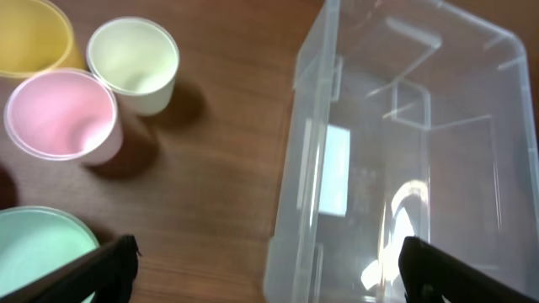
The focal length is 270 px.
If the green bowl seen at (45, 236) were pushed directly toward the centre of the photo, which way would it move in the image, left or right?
right
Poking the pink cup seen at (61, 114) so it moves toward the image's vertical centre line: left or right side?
left
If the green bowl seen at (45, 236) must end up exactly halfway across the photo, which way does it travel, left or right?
right
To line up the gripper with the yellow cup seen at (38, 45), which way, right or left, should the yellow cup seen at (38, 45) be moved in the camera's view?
right
